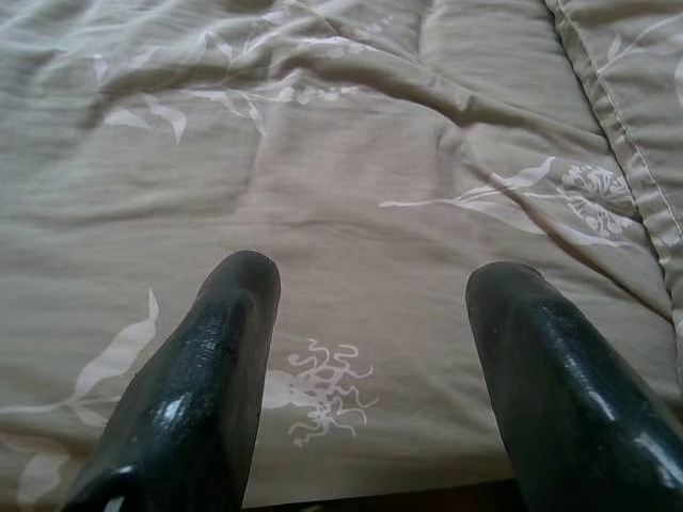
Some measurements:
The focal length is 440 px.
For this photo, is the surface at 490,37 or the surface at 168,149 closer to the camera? surface at 168,149
